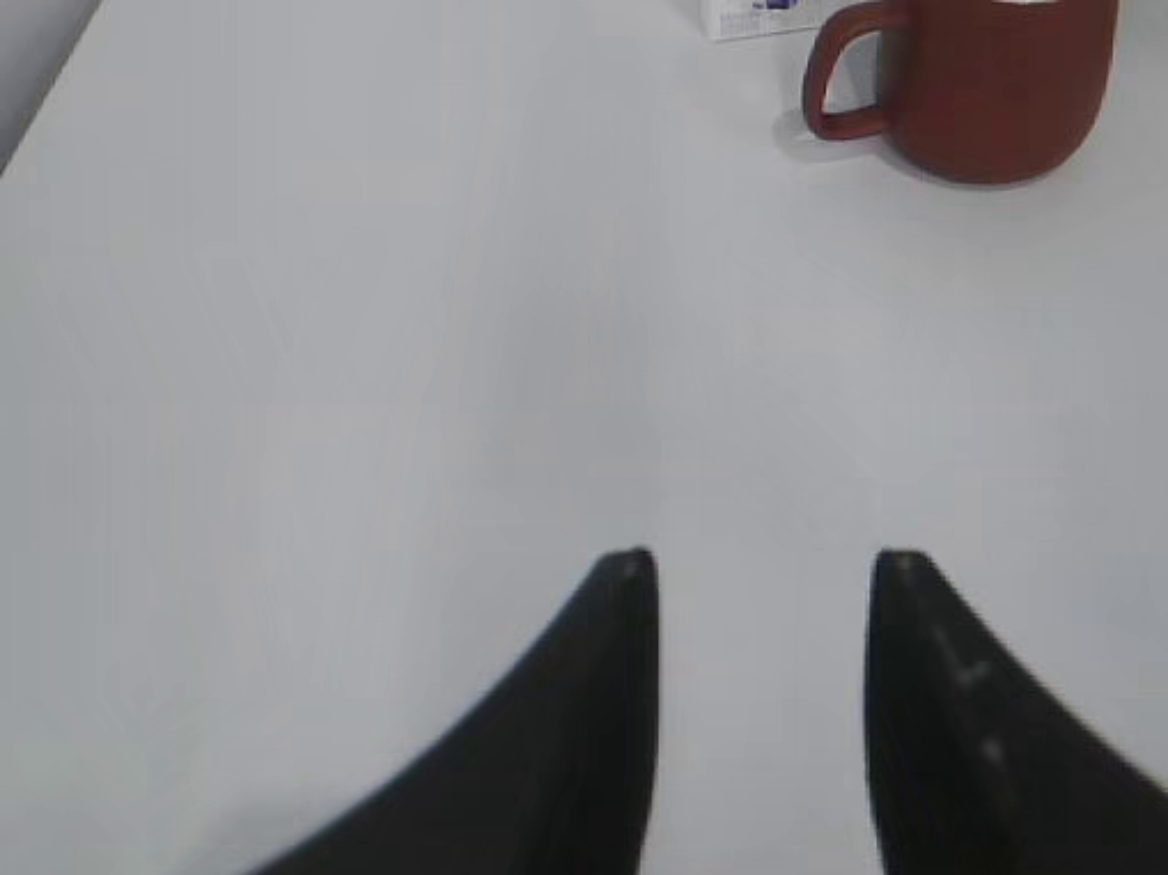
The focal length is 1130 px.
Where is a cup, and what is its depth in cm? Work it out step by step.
Pixel: (997, 21)
Opposite edges: (878, 0), (1108, 72)
Size in pixels = sqrt((1108 - 878)^2 + (72 - 0)^2) = 241 px
Real size: about 8.9 cm
Distance = focal length * real size / size in pixels = 1130 * 8.9 / 241 = 41.7 cm
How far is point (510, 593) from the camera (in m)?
0.327
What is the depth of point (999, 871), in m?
0.066
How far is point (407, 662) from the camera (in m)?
0.314
